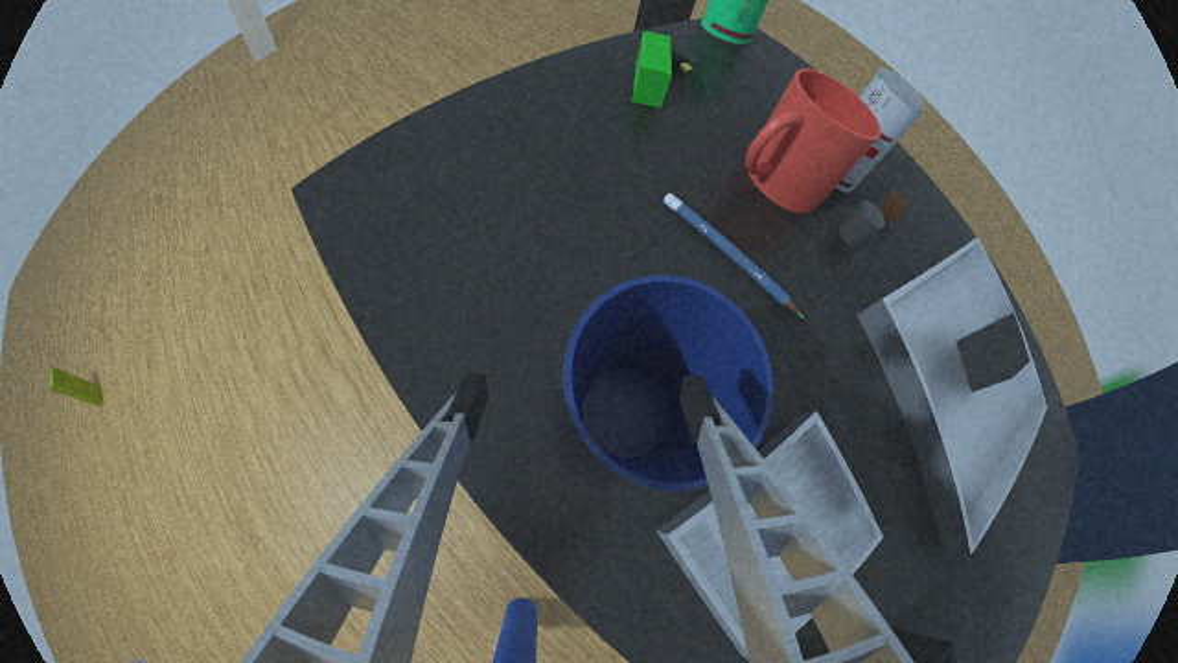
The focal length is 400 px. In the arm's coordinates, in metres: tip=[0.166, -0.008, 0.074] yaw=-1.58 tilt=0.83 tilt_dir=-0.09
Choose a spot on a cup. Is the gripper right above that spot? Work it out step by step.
Cup: pixel (650, 371)
Going straight down, the gripper lands at: (576, 403)
Offset right in the image ≈ 0.050 m
Offset up in the image ≈ 0.032 m
Image right, in the arm's axes = (cos(yaw), sin(yaw)) = (cos(-1.58), sin(-1.58)) = (-0.009, -1.000)
Image up, in the arm's axes = (-sin(yaw), cos(yaw)) = (1.000, -0.009)
Move = offset right · image right + offset up · image up = 0.050 · (-0.009, -1.000) + 0.032 · (1.000, -0.009) = (0.032, -0.050) m
Target = tip + move = (0.166, -0.008) + (0.032, -0.050) = (0.198, -0.058) m
Length of the move = √(0.032² + (-0.050)²) = 0.059 m
Lined up (within 0.02 m)? 0.059 ≥ 0.02, so no
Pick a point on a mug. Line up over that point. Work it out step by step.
Mug: pixel (810, 142)
Going straight down, the gripper lands at: (576, 403)
Offset right in the image ≈ 0.171 m
Offset up in the image ≈ 0.194 m
Image right, in the arm's axes = (cos(yaw), sin(yaw)) = (cos(-1.58), sin(-1.58)) = (-0.009, -1.000)
Image up, in the arm's axes = (-sin(yaw), cos(yaw)) = (1.000, -0.009)
Move = offset right · image right + offset up · image up = 0.171 · (-0.009, -1.000) + 0.194 · (1.000, -0.009) = (0.192, -0.173) m
Target = tip + move = (0.166, -0.008) + (0.192, -0.173) = (0.358, -0.181) m
Length of the move = √(0.192² + (-0.173)²) = 0.258 m
Already lined up (within 0.02 m)? 0.258 ≥ 0.02, so no
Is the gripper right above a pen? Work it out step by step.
Pen: pixel (731, 253)
Going straight down, the gripper lands at: (576, 403)
Offset right in the image ≈ 0.117 m
Offset up in the image ≈ 0.124 m
Image right, in the arm's axes = (cos(yaw), sin(yaw)) = (cos(-1.58), sin(-1.58)) = (-0.009, -1.000)
Image up, in the arm's axes = (-sin(yaw), cos(yaw)) = (1.000, -0.009)
Move = offset right · image right + offset up · image up = 0.117 · (-0.009, -1.000) + 0.124 · (1.000, -0.009) = (0.123, -0.118) m
Target = tip + move = (0.166, -0.008) + (0.123, -0.118) = (0.289, -0.126) m
Length of the move = √(0.123² + (-0.118)²) = 0.170 m
Lined up (within 0.02 m)? 0.170 ≥ 0.02, so no
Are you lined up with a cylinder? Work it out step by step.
Cylinder: pixel (862, 225)
Going straight down, the gripper lands at: (576, 403)
Offset right in the image ≈ 0.251 m
Offset up in the image ≈ 0.162 m
Image right, in the arm's axes = (cos(yaw), sin(yaw)) = (cos(-1.58), sin(-1.58)) = (-0.009, -1.000)
Image up, in the arm's axes = (-sin(yaw), cos(yaw)) = (1.000, -0.009)
Move = offset right · image right + offset up · image up = 0.251 · (-0.009, -1.000) + 0.162 · (1.000, -0.009) = (0.160, -0.252) m
Target = tip + move = (0.166, -0.008) + (0.160, -0.252) = (0.326, -0.260) m
Length of the move = √(0.160² + (-0.252)²) = 0.299 m
Lined up (within 0.02 m)? 0.299 ≥ 0.02, so no
